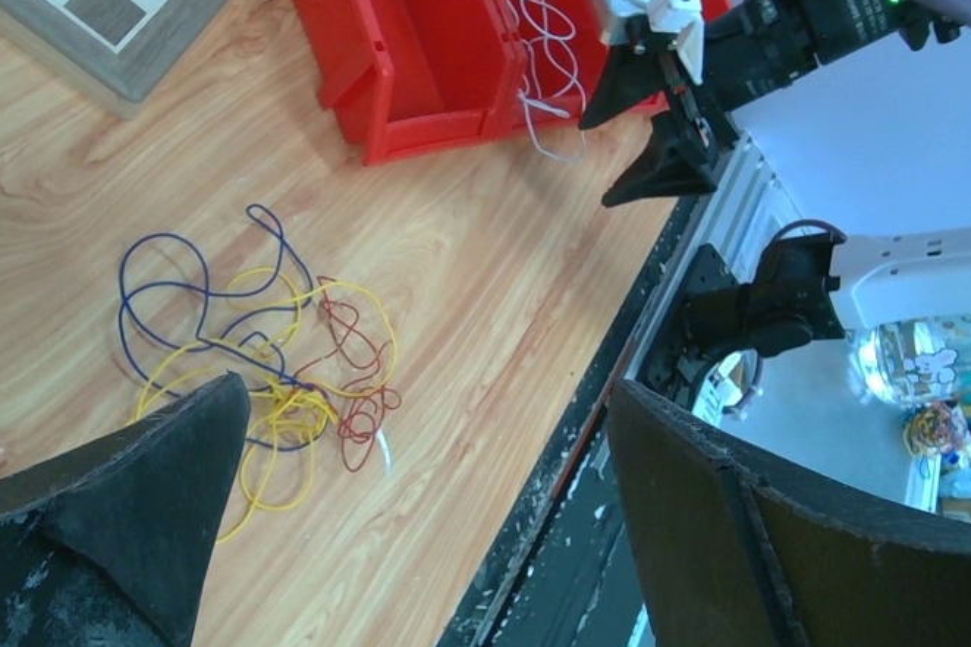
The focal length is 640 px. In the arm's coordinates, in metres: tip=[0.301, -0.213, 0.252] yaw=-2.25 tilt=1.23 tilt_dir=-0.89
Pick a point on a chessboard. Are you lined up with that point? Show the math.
Chessboard: pixel (104, 15)
Spot straight below the gripper: (191, 449)
Gap right in the image ≈ -0.079 m
Gap up in the image ≈ 0.227 m
Image right, in the arm's axes = (cos(yaw), sin(yaw)) = (cos(-2.25), sin(-2.25)) = (-0.628, -0.778)
Image up, in the arm's axes = (-sin(yaw), cos(yaw)) = (0.778, -0.628)
Move = gap right × image right + gap up × image up = -0.079 × (-0.628, -0.778) + 0.227 × (0.778, -0.628) = (0.226, -0.081) m
Target = tip + move = (0.301, -0.213) + (0.226, -0.081) = (0.527, -0.294) m
Length of the move = √(0.226² + (-0.081)²) = 0.240 m
Lined up (within 0.02 m)? 0.240 ≥ 0.02, so no
